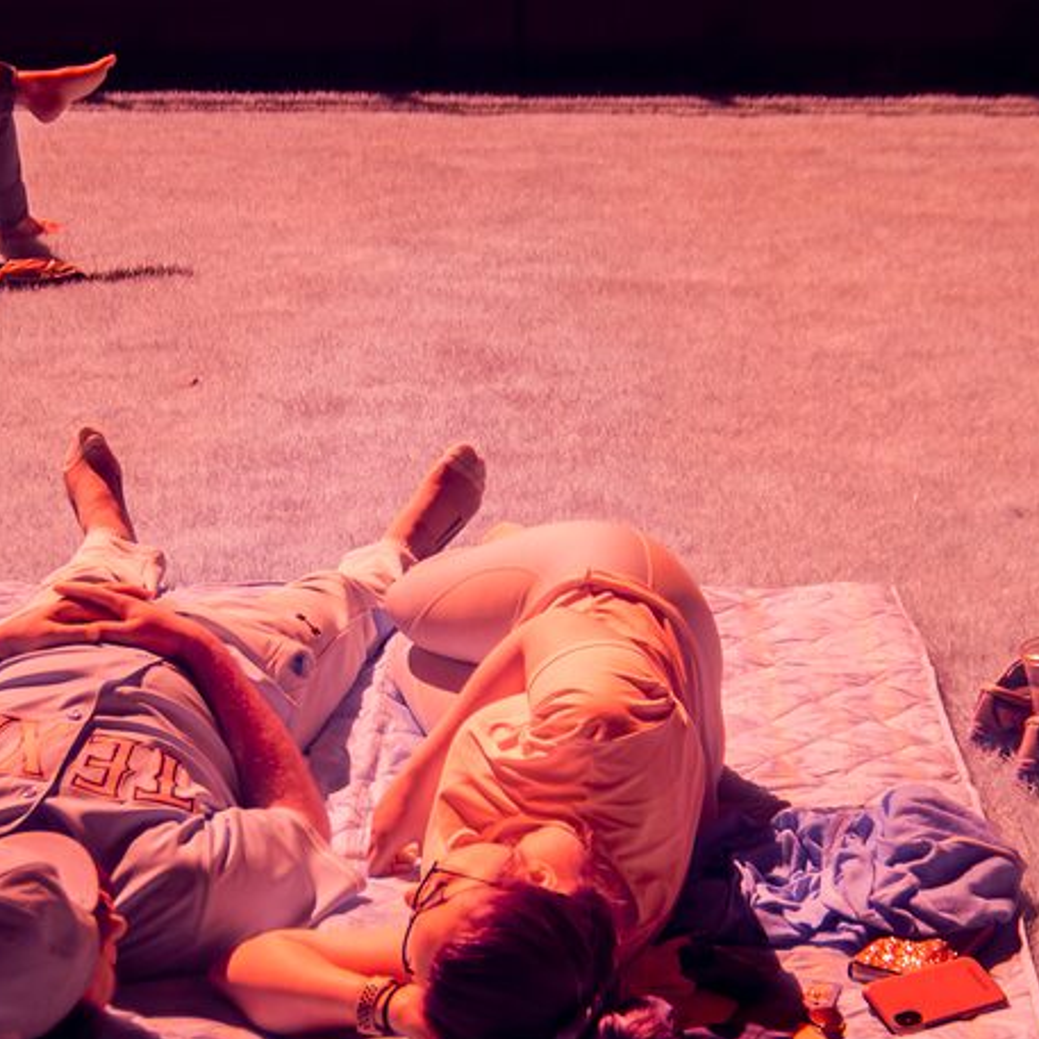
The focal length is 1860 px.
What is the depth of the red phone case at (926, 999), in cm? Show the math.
Edges: (873, 1013), (994, 978)
Actual size: about 16.4 cm
Apparent size = sqrt((994 - 873)^2 + (1013 - 978)^2) = 126 px
Distance from the camera = focal length * actual size / apparent size = 1860 * 16.4 / 126 = 242.1 cm
